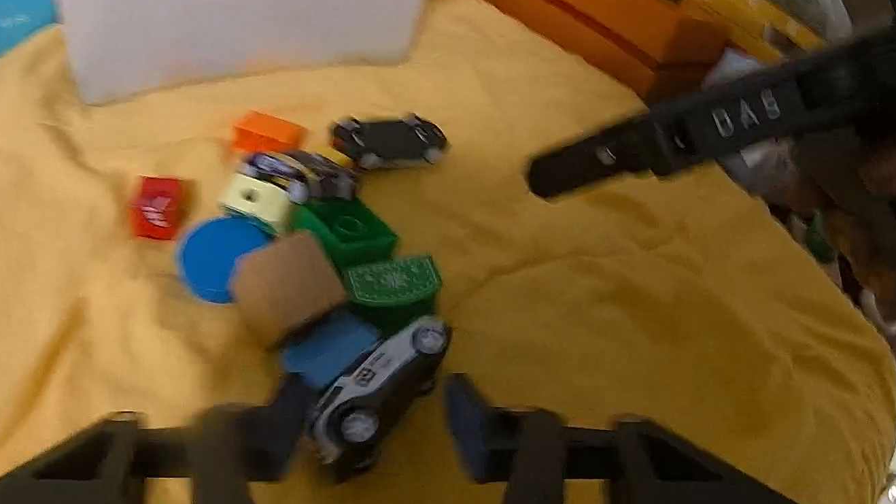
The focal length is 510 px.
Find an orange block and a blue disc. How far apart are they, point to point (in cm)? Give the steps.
Orange block: at (268, 131), depth ≈ 24.2 cm
Blue disc: at (217, 257), depth ≈ 19.5 cm
Difference across the image ≈ 6.5 cm
Depth difference = 24.2 - 19.5 = 4.7 cm
Distance = √(difference across the image² + depth difference²) = √(6.5² + 4.7²) = 8.0 cm
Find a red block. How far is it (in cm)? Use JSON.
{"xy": [160, 206], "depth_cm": 20.1}
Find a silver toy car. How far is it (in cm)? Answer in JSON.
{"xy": [384, 386], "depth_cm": 13.9}
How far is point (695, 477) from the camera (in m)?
0.070
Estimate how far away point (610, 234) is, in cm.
24.5
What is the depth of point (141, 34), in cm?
25.1
